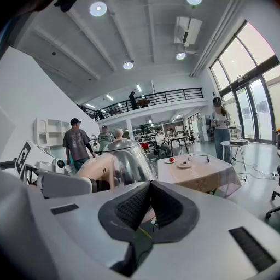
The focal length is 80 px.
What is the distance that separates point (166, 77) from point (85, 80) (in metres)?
5.21

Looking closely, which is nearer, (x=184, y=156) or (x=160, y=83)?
(x=184, y=156)

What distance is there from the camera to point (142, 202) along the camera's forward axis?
84mm

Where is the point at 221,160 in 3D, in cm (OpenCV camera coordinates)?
(73.7, 19.6, 53.0)

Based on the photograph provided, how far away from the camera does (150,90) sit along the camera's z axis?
4.86 metres

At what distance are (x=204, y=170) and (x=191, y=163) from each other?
7.58 inches

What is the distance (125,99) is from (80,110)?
328.3cm

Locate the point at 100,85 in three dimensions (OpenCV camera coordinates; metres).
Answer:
(-2.581, -3.448, 4.587)

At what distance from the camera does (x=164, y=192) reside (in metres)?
0.08

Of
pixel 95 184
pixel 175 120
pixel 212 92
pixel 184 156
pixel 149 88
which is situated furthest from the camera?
pixel 175 120

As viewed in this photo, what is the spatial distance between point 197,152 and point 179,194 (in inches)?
45.49

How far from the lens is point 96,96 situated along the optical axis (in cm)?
485.0

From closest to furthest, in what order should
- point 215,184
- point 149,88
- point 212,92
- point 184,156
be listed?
point 215,184 < point 184,156 < point 212,92 < point 149,88

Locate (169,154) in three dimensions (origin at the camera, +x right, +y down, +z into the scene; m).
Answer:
(1.185, 0.608, 3.133)

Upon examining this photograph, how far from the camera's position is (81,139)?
4.511 ft

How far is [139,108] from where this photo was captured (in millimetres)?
5011

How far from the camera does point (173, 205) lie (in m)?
0.06

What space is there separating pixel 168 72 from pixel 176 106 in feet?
7.33

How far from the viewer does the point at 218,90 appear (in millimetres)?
2802

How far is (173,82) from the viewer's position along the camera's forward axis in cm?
435.8

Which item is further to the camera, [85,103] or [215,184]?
[85,103]

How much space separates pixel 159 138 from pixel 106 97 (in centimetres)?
458.6

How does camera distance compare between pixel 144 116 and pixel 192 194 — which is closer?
pixel 192 194
